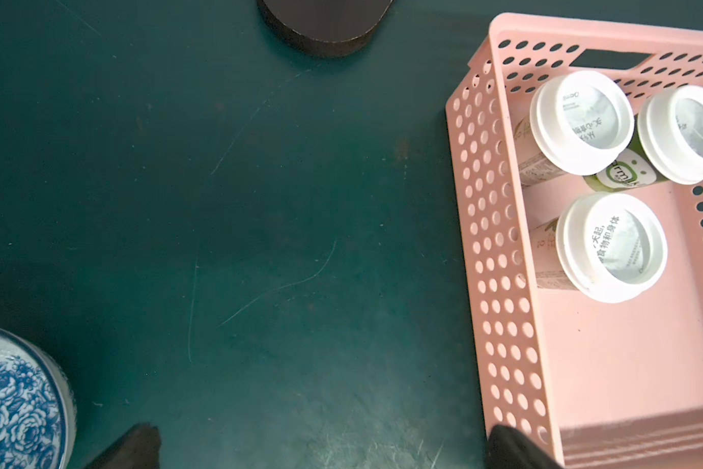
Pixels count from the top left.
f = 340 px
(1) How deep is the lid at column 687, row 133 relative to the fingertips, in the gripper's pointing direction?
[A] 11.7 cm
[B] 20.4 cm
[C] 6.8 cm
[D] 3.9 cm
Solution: B
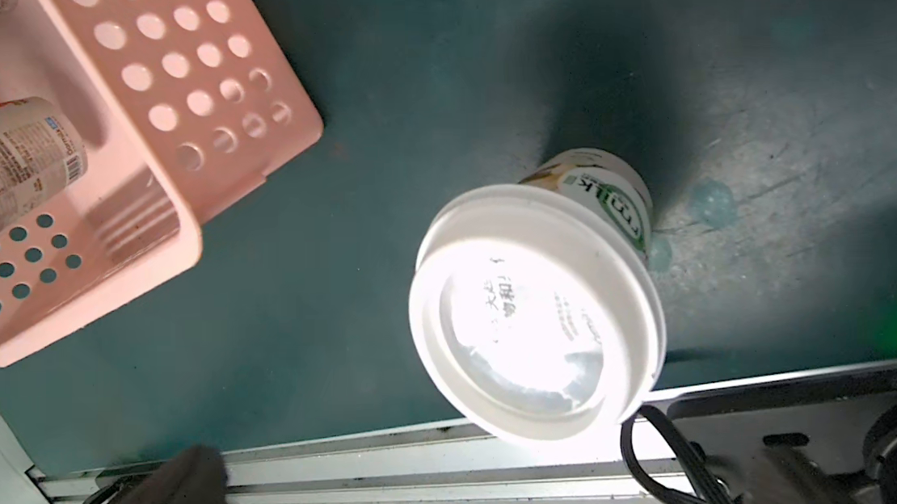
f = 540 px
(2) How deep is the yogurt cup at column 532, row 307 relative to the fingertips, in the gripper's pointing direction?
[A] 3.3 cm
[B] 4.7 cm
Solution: B
